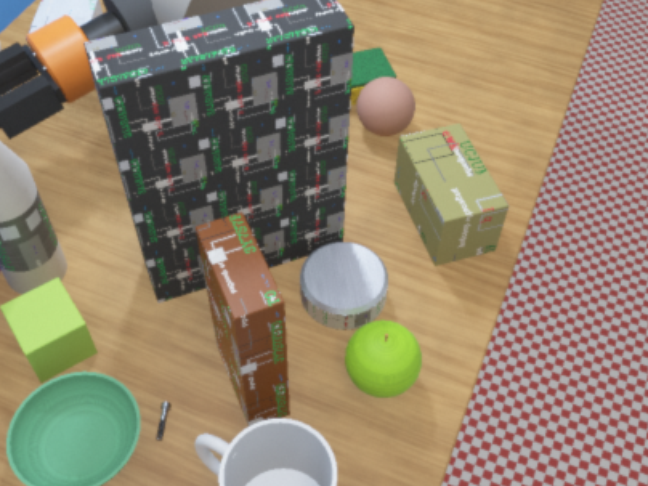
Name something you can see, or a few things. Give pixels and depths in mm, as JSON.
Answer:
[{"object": "box", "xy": [48, 329], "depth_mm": 705}]

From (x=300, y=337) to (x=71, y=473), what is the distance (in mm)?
234

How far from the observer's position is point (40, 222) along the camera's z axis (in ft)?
2.406

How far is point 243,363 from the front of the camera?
612 mm

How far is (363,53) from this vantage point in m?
0.966

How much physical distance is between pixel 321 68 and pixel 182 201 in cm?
16.7

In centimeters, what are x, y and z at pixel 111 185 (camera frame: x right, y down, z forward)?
(-23.3, -6.3, 87.8)

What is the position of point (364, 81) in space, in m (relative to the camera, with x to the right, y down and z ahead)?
(0.048, -0.190, 0.936)

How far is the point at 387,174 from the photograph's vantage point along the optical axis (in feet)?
2.931

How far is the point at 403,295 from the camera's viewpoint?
2.609ft

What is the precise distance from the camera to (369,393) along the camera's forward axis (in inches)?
27.69

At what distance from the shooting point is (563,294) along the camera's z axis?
170.6cm

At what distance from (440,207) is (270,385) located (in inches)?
9.56

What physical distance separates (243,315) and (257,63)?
190 millimetres

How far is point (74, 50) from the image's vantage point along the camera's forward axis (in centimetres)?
77.5
